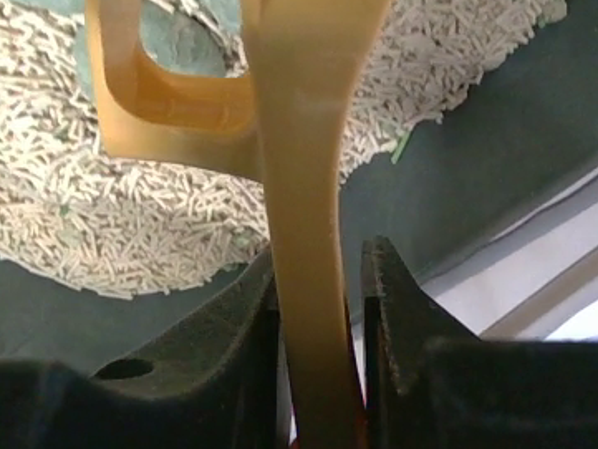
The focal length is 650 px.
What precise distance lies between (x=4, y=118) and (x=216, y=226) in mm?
68

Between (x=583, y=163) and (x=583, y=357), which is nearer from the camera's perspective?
(x=583, y=357)

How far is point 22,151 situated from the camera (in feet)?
0.54

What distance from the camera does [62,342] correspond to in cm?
20.2

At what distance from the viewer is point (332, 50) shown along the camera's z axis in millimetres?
64

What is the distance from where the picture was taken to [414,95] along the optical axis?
0.554ft

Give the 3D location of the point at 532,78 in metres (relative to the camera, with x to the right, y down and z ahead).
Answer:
(0.060, -0.038, 0.161)

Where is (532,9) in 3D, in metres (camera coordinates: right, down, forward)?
(0.057, -0.053, 0.152)

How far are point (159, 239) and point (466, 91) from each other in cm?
10.0

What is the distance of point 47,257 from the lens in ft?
0.66

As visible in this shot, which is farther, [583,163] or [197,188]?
[197,188]

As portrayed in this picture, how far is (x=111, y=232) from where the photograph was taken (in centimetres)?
19.5

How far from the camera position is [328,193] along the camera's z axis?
7.6 centimetres

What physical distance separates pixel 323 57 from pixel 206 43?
0.283ft

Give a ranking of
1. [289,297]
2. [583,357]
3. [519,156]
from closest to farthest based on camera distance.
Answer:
[583,357], [289,297], [519,156]

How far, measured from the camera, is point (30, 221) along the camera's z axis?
0.626 feet

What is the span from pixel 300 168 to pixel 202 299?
0.16m

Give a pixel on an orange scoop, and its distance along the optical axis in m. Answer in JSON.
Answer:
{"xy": [317, 105], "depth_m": 0.068}
